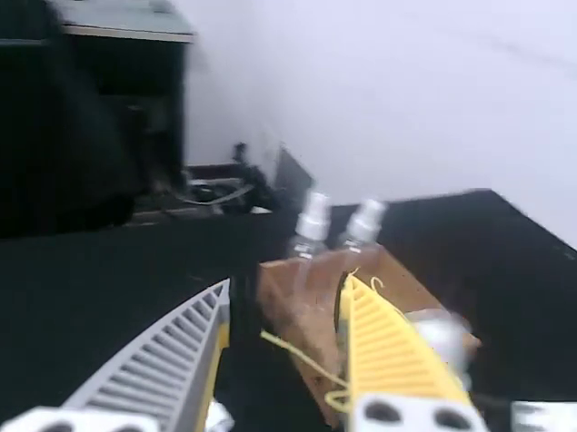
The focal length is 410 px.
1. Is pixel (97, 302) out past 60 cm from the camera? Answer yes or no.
no
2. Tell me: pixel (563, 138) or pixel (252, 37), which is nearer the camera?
Pixel (563, 138) is closer.
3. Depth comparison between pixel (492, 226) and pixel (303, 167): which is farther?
Pixel (303, 167) is further away.
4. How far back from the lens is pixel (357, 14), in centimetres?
Approximately 105.2 cm.
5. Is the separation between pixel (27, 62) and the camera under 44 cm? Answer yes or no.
no
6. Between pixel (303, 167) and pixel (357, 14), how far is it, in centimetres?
Around 54.0 cm, point to point.
